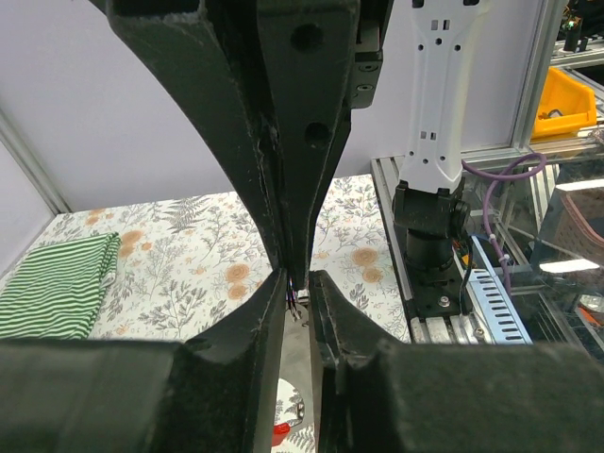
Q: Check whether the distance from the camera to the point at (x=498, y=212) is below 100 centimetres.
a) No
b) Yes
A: b
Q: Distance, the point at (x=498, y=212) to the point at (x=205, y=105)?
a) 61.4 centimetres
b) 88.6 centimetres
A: a
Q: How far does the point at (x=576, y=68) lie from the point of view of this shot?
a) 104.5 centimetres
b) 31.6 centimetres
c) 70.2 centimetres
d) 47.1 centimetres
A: a
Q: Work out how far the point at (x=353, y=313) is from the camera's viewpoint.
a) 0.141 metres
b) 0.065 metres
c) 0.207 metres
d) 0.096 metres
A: d
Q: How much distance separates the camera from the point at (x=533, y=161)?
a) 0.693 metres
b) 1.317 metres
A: a
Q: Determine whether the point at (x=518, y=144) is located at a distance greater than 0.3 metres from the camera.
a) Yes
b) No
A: a
